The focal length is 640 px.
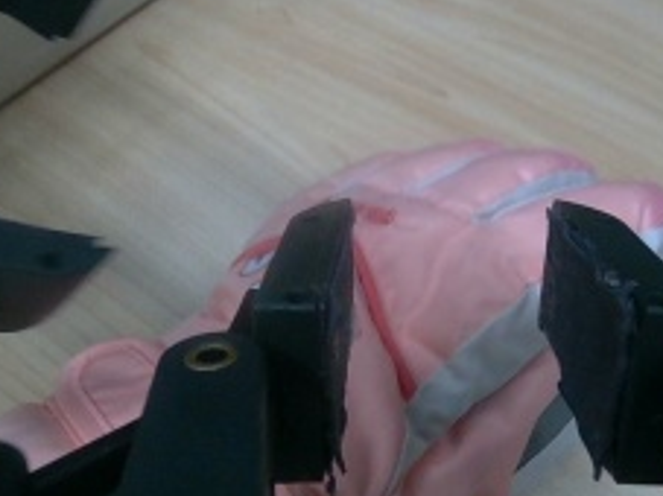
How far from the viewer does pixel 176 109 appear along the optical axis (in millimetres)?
294

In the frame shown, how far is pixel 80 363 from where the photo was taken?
14.9 centimetres

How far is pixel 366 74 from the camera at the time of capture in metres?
0.305

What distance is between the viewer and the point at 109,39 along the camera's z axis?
0.320 metres

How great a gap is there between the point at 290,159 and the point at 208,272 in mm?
63

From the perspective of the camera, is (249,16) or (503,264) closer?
(503,264)

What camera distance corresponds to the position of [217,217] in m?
0.262

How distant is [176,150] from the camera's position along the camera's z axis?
0.924ft

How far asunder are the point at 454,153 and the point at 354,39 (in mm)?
156

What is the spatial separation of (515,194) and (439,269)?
1.50 inches

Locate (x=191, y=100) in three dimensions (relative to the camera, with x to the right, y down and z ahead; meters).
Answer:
(-0.064, -0.068, 0.297)

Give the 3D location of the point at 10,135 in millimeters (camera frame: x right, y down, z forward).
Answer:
(-140, -49, 288)

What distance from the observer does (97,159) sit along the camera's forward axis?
0.918 ft

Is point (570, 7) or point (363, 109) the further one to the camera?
point (570, 7)

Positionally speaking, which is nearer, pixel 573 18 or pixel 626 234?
pixel 626 234

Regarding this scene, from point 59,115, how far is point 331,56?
12.8cm

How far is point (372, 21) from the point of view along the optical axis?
326mm

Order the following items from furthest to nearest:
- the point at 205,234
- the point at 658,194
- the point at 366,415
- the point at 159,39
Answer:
the point at 159,39
the point at 205,234
the point at 658,194
the point at 366,415

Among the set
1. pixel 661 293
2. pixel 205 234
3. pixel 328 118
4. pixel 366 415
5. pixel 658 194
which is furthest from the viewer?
pixel 328 118

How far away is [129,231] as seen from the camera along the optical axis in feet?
0.851

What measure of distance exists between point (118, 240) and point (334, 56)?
13.6 cm

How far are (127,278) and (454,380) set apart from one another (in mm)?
155

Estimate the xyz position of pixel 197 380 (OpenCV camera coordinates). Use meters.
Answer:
(-0.013, 0.013, 0.064)
